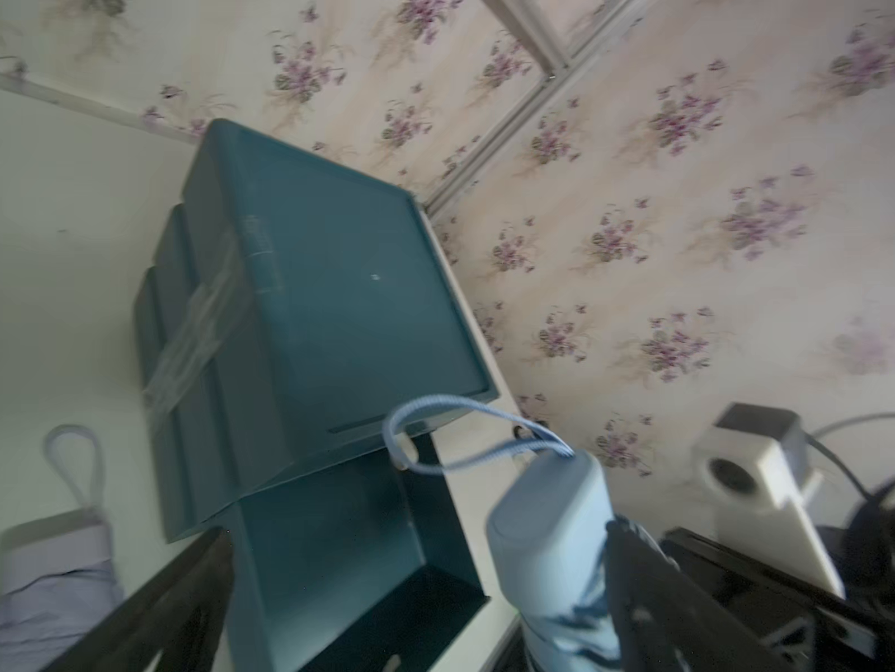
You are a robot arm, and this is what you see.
Input: How far forward is the lilac umbrella at x=52, y=587, measured from the fingertips along where the gripper points?
Output: The lilac umbrella at x=52, y=587 is 7.9 centimetres ahead.
Input: how far sideways is the lilac umbrella at x=52, y=587 from the tool tip
Output: 23.2 centimetres to the left, approximately.
